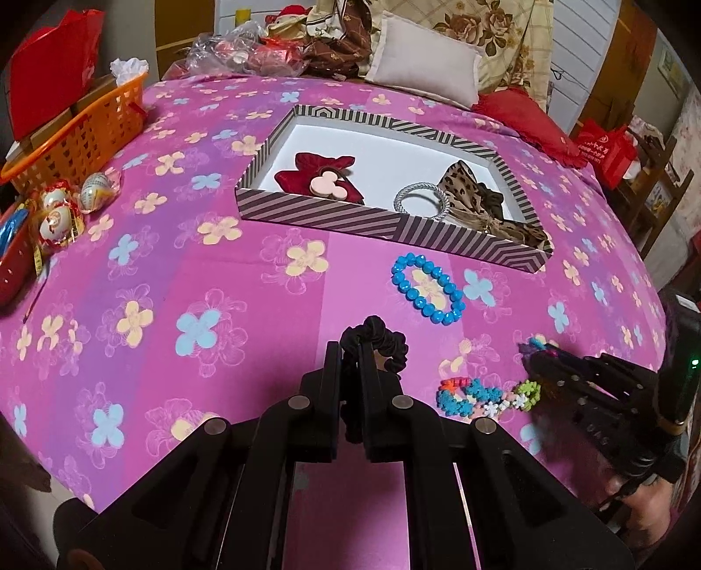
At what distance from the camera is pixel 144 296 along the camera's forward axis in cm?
18.1

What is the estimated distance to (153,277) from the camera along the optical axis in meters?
0.192

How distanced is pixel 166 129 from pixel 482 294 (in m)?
0.549

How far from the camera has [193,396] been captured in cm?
15.0

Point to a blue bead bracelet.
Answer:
(427,287)

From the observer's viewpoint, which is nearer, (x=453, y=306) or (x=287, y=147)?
(x=453, y=306)

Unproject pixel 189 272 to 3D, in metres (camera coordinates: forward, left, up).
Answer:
(0.201, 0.133, 0.012)

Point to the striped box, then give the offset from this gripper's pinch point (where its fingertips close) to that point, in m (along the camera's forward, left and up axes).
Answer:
(386,224), offset (0.098, -0.034, 0.089)

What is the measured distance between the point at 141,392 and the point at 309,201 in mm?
201

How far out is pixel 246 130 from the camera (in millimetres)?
346

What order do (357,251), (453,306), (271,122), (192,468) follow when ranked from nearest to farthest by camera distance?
(192,468), (453,306), (357,251), (271,122)

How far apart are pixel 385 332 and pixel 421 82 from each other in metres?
0.918

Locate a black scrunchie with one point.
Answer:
[380, 342]

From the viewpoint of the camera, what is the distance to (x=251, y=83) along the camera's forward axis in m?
0.511

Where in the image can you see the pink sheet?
[175, 272]

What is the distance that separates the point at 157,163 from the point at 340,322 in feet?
1.057

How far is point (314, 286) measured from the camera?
0.211 m

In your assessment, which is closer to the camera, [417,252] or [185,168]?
[417,252]

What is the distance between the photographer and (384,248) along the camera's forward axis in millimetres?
243

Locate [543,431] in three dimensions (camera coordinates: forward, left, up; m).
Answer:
(0.161, -0.169, -0.124)

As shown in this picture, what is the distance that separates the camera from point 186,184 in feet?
0.859
